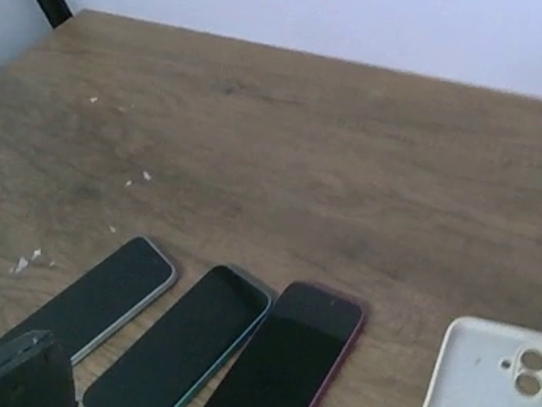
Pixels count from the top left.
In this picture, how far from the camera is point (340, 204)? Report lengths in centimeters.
55.0 centimeters

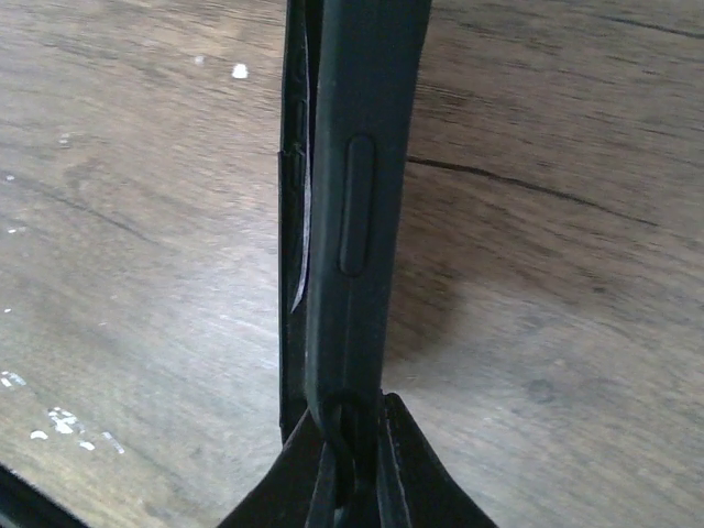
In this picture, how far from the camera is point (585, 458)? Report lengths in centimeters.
12.7 centimeters

